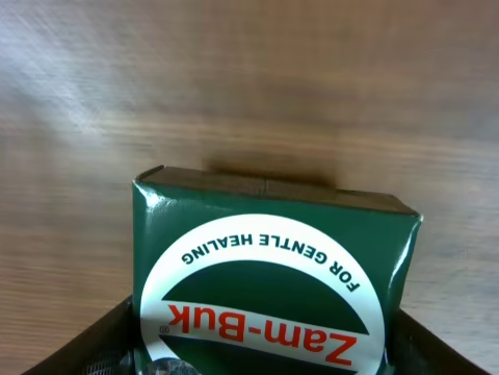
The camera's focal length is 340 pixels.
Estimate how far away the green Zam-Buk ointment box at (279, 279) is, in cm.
7.5
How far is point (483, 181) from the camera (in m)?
0.113
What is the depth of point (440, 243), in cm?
11.8
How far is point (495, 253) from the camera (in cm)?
11.8
